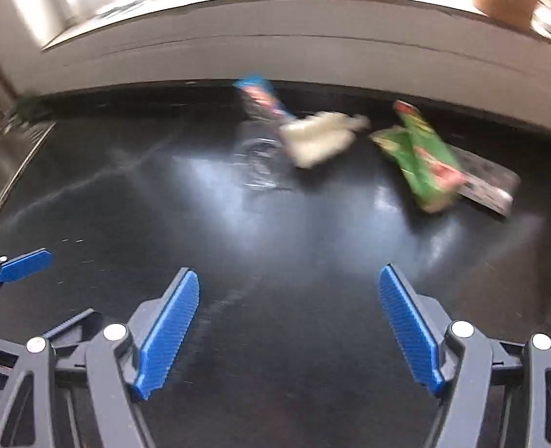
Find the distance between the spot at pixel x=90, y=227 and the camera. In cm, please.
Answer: That's 36.2 cm.
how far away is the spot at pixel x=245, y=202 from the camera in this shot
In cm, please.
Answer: That's 33.9 cm.
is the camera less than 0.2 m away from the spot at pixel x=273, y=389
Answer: No.
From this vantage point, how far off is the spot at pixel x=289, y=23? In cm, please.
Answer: About 29.7 cm.
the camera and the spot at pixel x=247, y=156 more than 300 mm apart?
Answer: Yes.
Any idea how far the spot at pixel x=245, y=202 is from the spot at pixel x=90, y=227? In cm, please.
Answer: Looks like 23.0 cm.
